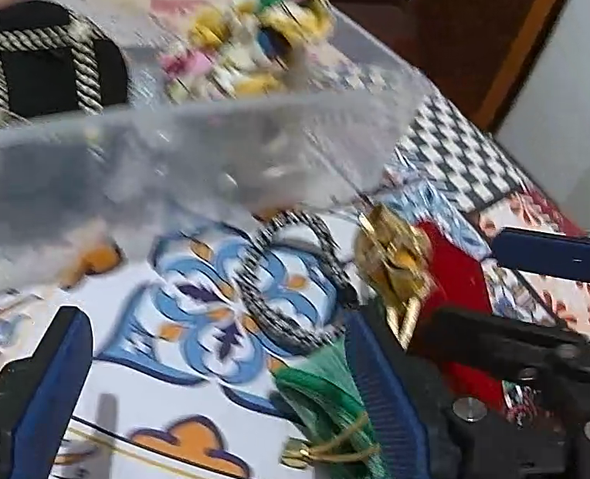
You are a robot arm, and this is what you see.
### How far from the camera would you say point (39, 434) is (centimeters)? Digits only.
7.3

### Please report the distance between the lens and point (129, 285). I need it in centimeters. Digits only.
18.6

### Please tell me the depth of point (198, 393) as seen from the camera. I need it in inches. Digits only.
6.5

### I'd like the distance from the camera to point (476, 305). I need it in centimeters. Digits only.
19.0

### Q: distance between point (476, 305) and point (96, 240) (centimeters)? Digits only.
16.0

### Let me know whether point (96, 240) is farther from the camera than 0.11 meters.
yes

